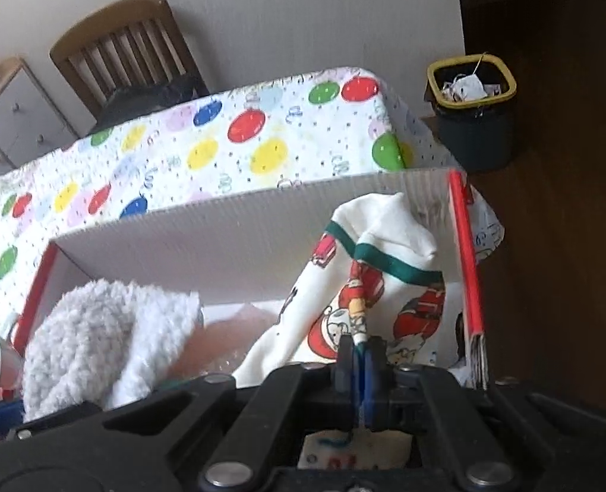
1. Camera distance of the point at column 25, row 96? (in mm)
Roughly 1067mm
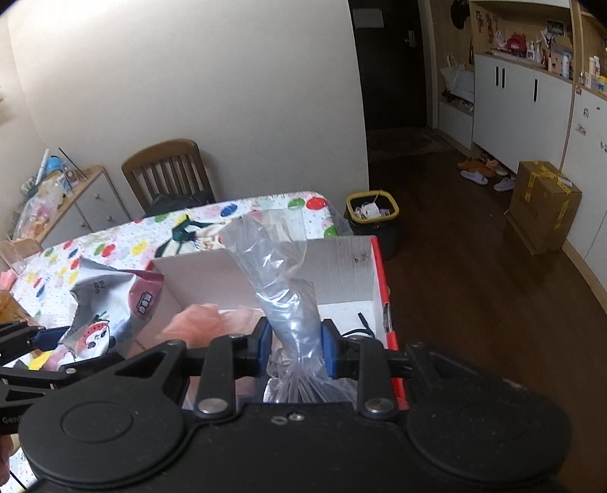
2. Camera distance of the point at column 162, row 238? (in mm)
Roughly 529mm
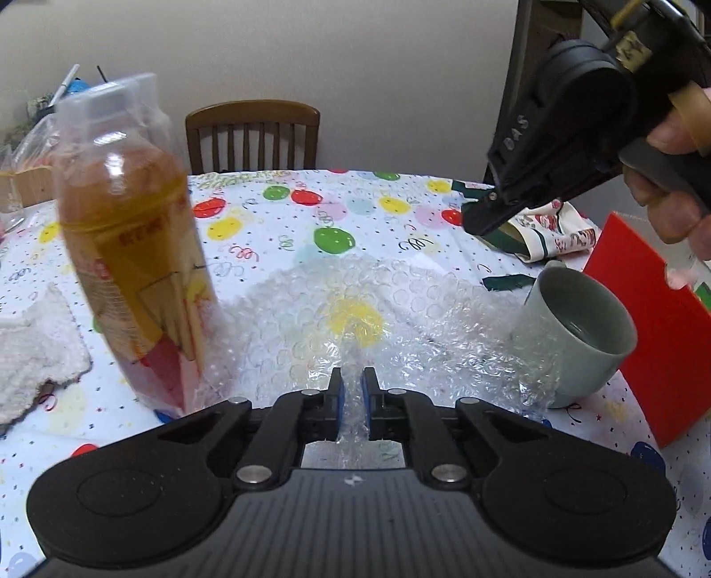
3. Camera distance of the point at column 380, row 139? (in mm)
Roughly 1055mm
